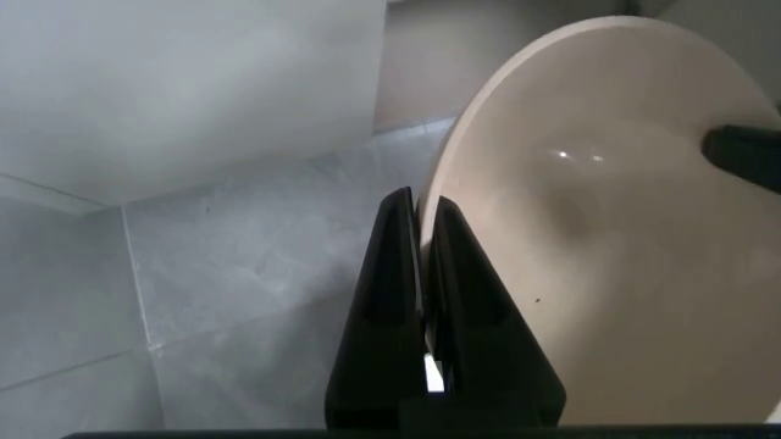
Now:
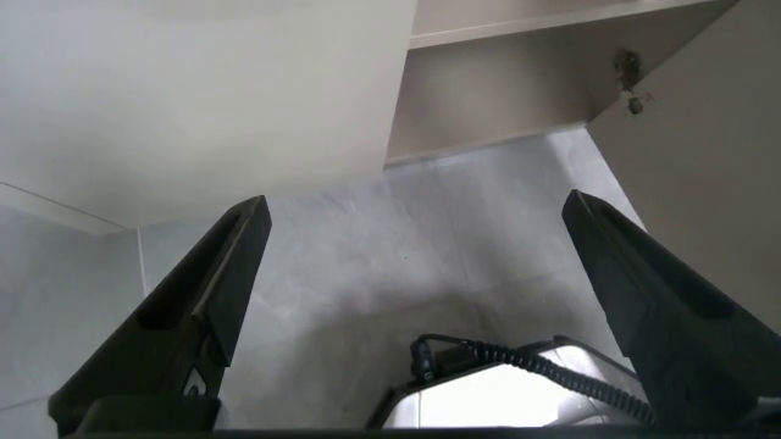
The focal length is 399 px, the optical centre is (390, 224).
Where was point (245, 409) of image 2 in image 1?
[242, 381]
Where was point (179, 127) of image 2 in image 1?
[146, 96]
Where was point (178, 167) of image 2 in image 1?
[152, 140]
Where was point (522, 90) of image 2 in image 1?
[515, 47]
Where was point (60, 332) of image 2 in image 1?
[45, 315]
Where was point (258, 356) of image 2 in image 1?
[252, 330]
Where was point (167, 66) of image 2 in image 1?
[120, 26]
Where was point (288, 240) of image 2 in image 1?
[277, 213]
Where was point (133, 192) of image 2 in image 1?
[107, 168]
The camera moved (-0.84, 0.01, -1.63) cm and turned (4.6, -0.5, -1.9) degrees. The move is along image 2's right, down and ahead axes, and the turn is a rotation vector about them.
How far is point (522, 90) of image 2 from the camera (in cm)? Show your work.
In image 1: (515, 47)
Lens distortion: small
With the camera's turn undone = (515, 47) rotated by (-4.6, 0.5, 1.9) degrees = (520, 88)
Parallax in x = 520 − 522 = -2 px, too small to triangulate
Depth ≈ 65.5 cm
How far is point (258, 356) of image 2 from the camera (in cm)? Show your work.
In image 1: (252, 330)
Lens distortion: small
With the camera's turn undone = (252, 330) rotated by (-4.6, 0.5, 1.9) degrees = (249, 360)
Parallax in x = 249 − 258 = -9 px, too small to triangulate
Depth ≈ 65.8 cm
